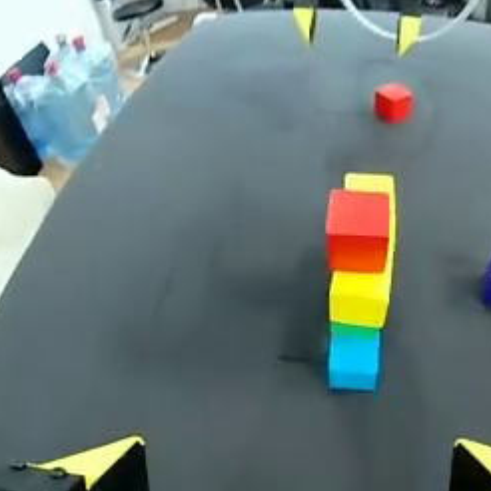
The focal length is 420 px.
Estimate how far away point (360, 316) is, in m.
0.222
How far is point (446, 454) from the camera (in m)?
0.242
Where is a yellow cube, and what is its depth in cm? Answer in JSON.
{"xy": [360, 294], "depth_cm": 21.0}
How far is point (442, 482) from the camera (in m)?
0.232
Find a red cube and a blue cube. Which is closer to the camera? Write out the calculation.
Red cube: pixel (354, 214), depth ≈ 19.7 cm
Blue cube: pixel (354, 352), depth ≈ 25.4 cm
Depths: 19.7 < 25.4
Closer to the camera: red cube
